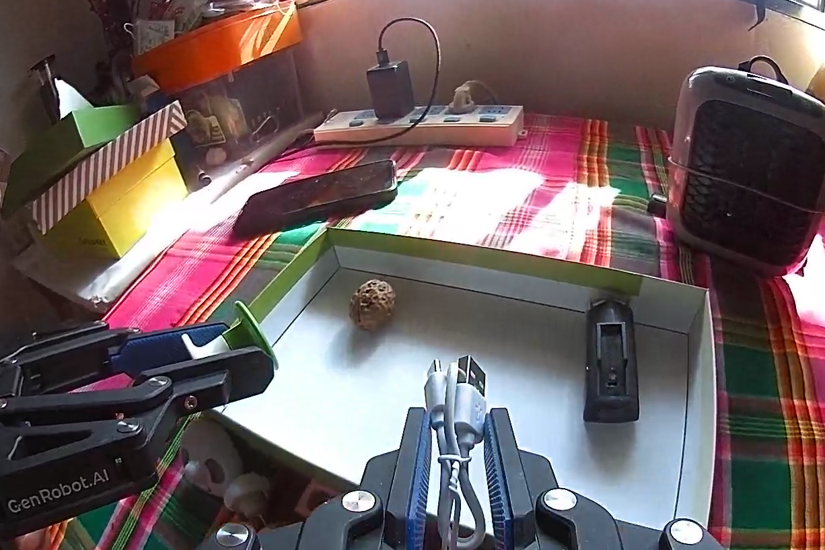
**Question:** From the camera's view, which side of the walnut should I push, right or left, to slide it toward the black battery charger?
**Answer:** left

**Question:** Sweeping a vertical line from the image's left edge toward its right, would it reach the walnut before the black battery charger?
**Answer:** yes

